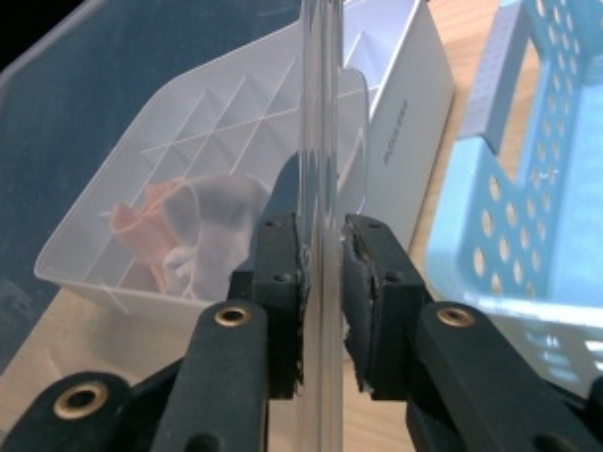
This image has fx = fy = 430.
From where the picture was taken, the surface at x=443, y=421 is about 6.8 centimeters away.
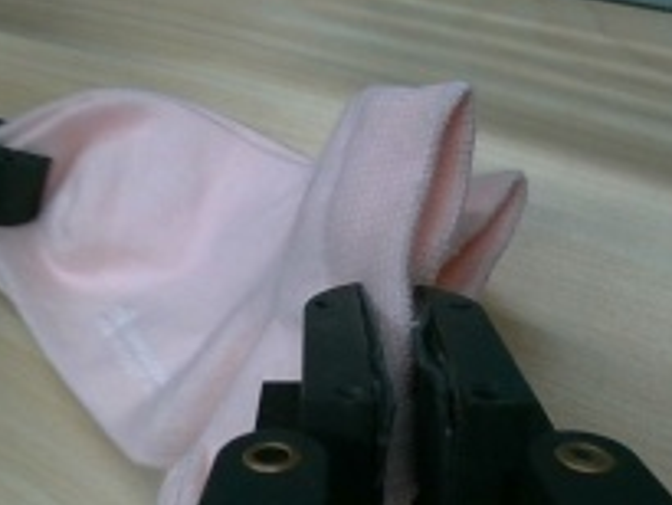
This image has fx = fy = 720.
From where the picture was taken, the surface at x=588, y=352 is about 15.0 centimeters away.
